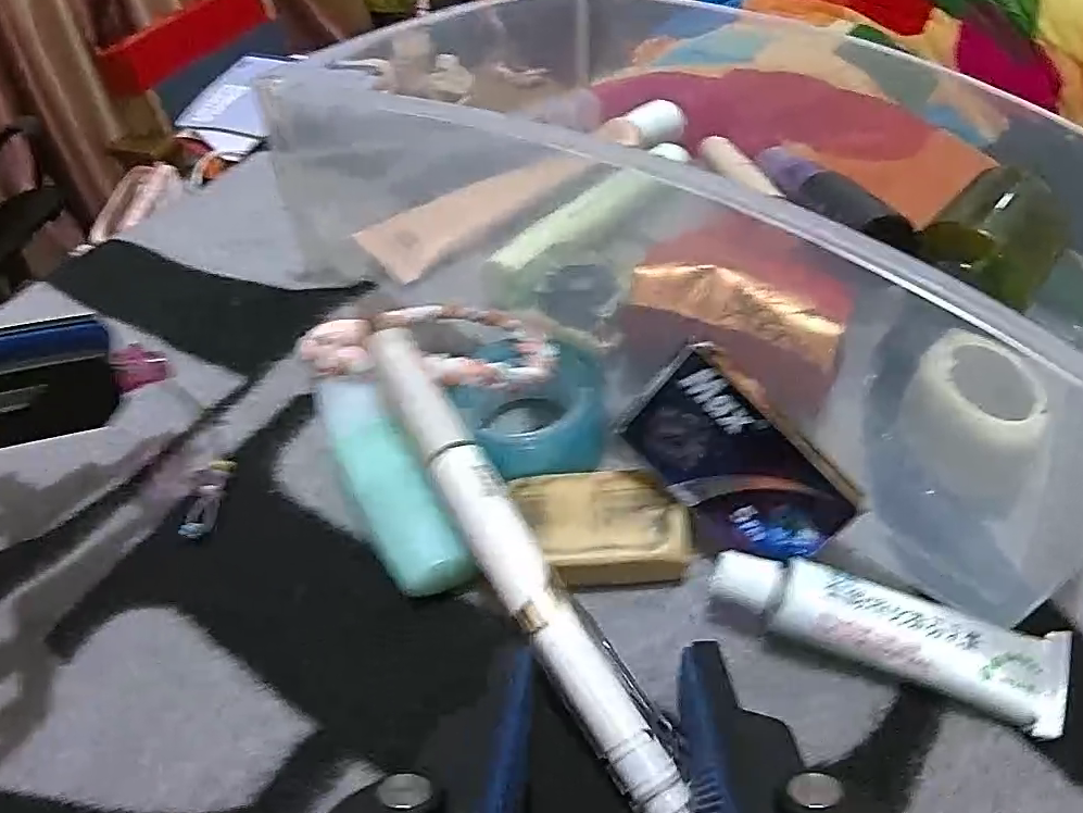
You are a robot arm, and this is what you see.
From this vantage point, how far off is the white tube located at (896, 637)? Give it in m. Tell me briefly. Approximately 0.119 m.
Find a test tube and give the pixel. The camera can't see the test tube from here.
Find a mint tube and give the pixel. (391, 496)
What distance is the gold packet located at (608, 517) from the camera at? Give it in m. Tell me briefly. 0.139 m or so.
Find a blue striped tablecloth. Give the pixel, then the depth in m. I can't see the blue striped tablecloth here.
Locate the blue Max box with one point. (739, 447)
